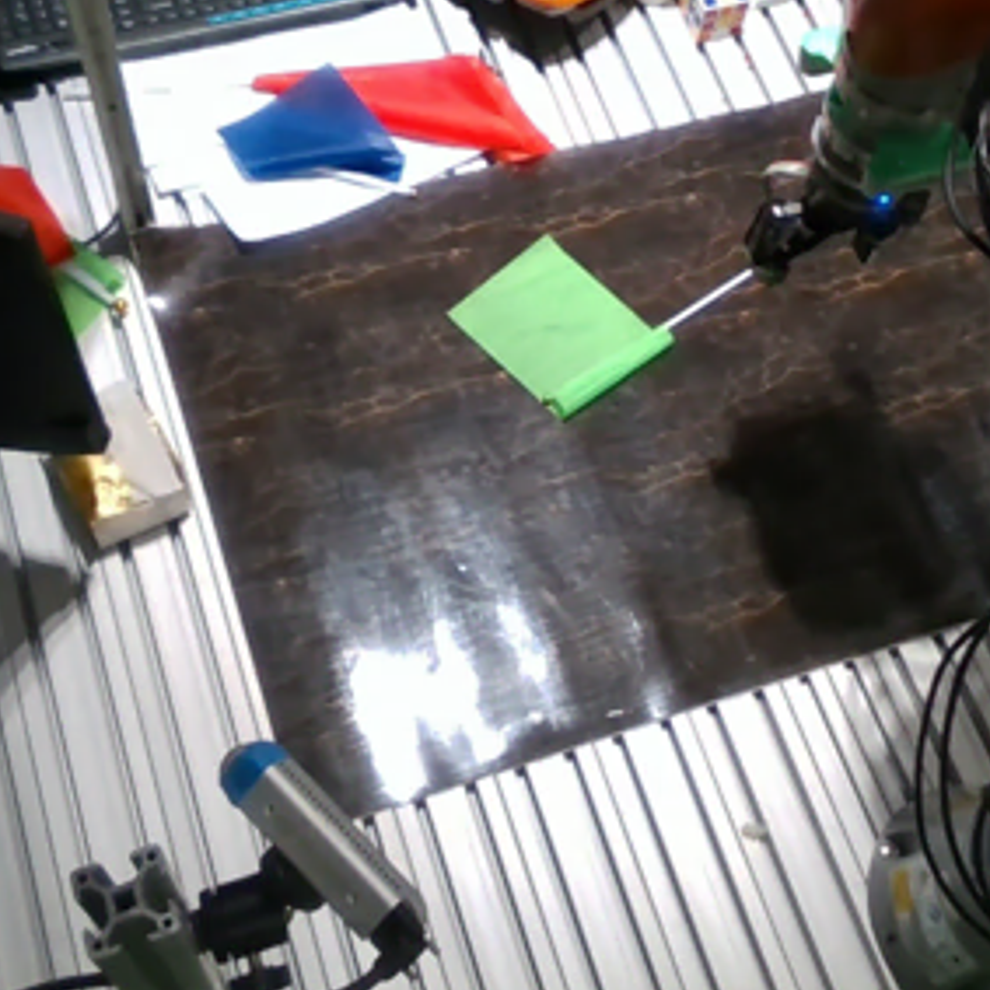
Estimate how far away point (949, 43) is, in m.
1.004
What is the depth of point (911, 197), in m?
1.271
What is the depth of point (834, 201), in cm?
120.8
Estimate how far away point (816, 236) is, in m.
1.257
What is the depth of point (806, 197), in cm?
123.7
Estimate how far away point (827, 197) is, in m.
1.212
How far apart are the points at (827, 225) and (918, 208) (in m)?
0.087
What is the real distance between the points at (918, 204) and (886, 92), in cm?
22.1
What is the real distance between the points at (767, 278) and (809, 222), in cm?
8.1
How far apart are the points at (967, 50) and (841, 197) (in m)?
0.207
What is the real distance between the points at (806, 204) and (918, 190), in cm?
9.4
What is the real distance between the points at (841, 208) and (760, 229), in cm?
7.2
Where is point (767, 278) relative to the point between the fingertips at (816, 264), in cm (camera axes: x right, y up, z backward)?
-4.4, -1.4, 2.5
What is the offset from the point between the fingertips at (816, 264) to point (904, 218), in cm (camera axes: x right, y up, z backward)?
6.6, 3.3, 3.8
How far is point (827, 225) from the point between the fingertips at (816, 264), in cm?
9.1
